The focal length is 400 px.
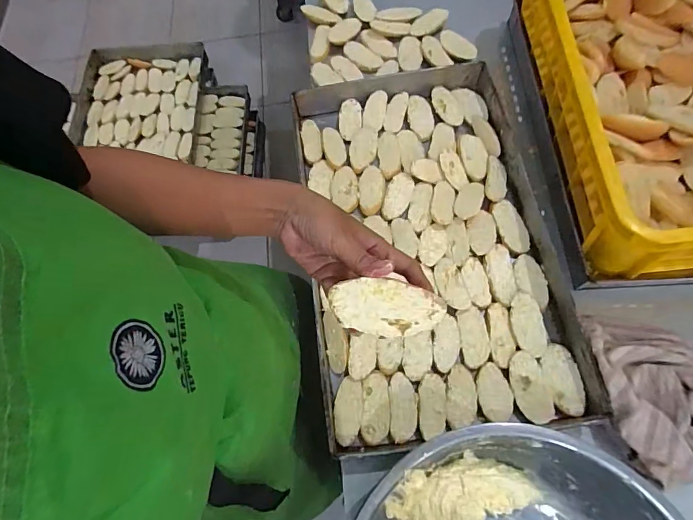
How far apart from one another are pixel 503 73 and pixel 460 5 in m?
0.27

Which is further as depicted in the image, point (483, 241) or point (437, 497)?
point (483, 241)

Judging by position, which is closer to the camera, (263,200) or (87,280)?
(87,280)

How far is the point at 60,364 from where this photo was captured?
6.24 inches

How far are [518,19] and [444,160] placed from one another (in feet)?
1.17

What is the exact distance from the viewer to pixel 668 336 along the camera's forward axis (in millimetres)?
576

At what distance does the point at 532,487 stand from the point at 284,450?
32.4 cm

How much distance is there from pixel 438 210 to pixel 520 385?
0.963 ft

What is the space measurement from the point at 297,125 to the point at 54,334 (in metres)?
0.67

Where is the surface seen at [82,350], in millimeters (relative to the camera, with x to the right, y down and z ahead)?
(-111, 38, 170)

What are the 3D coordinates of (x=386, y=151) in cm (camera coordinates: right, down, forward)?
(7.4, -19.9, 73.9)

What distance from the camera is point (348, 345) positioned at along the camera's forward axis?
0.60 metres

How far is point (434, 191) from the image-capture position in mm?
696

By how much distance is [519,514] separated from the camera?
1.718 ft

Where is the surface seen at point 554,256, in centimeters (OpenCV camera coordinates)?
(32.1, -0.6, 62.3)

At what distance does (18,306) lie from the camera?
14.6cm

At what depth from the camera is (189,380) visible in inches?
9.71

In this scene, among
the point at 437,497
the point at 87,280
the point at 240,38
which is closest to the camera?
the point at 87,280

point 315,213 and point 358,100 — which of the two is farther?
point 358,100

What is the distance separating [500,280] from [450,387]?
0.18 meters

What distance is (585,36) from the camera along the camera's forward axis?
0.68m

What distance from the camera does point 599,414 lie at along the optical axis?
0.53 m

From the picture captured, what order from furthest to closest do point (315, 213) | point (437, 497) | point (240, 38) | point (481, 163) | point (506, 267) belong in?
point (240, 38) → point (481, 163) → point (506, 267) → point (437, 497) → point (315, 213)
